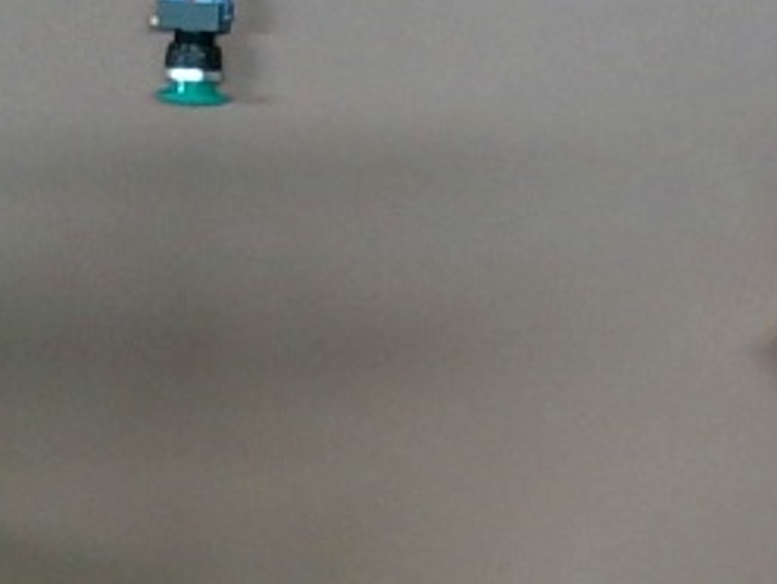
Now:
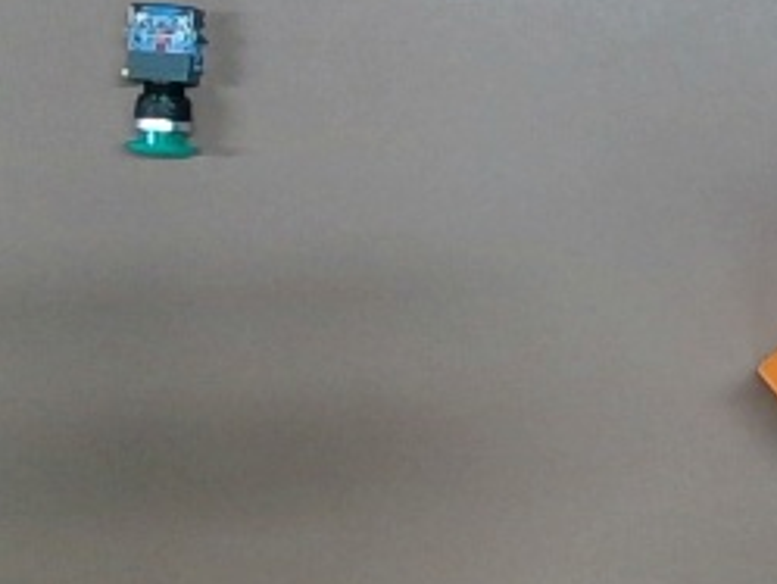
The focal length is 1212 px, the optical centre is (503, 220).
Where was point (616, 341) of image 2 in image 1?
[647, 295]
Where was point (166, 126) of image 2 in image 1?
[197, 75]
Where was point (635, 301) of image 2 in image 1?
[666, 255]
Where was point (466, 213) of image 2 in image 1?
[497, 164]
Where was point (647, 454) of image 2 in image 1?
[676, 407]
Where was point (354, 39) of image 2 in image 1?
out of view
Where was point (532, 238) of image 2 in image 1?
[563, 191]
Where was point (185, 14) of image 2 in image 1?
out of view
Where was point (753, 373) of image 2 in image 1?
out of view
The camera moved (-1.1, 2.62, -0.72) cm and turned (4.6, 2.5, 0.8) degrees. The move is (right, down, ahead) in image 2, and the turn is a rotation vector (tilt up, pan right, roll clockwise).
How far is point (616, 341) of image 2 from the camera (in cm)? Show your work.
Same point in image 1: (647, 295)
Lens distortion: small
Without the rotation = (647, 295) rotated by (-4.6, -2.5, -0.8) degrees = (596, 391)
Shift in y = 391 − 341 = 50 px
Pixels from centre = 391 − 220 = 171 px
Depth = (focal length × move down − pixels from centre × move ahead) / shift = (1212 × 2.62 − 171 × (-0.72)) / 50 = (3175.44 − (-123.12)) / 50 = 3298.56 / 50 = 66.0 cm
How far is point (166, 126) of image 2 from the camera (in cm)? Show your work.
Same point in image 1: (197, 75)
Lens distortion: small
Without the rotation = (197, 75) rotated by (-4.6, -2.5, -0.8) degrees = (141, 176)
Shift in y = 176 − 126 = 50 px
Pixels from centre = 176 − 220 = -44 px
Depth = (focal length × move down − pixels from centre × move ahead) / shift = (1212 × 2.62 − (-44) × (-0.72)) / 50 = (3175.44 − 31.68) / 50 = 3143.76 / 50 = 62.9 cm
